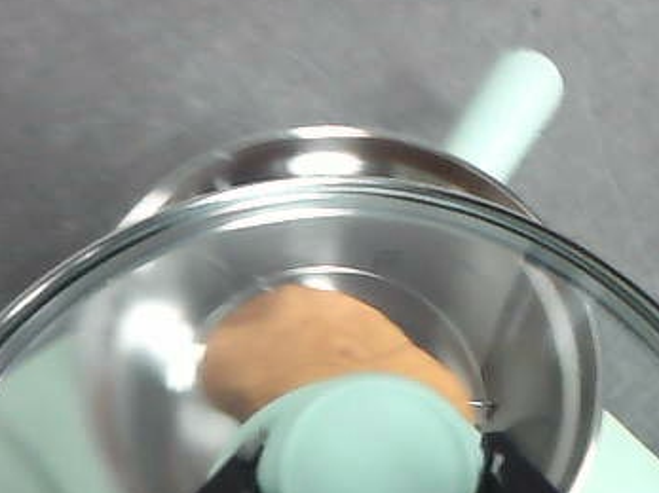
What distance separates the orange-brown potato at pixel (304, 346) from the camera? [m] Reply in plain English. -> I'd say 0.178m.
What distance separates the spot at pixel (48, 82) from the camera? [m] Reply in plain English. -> I'd say 0.464m.
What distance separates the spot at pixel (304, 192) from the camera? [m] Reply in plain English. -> I'd say 0.174m.
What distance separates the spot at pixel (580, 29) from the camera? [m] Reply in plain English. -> I'd say 0.520m.
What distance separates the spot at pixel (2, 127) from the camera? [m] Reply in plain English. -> I'd say 0.447m.
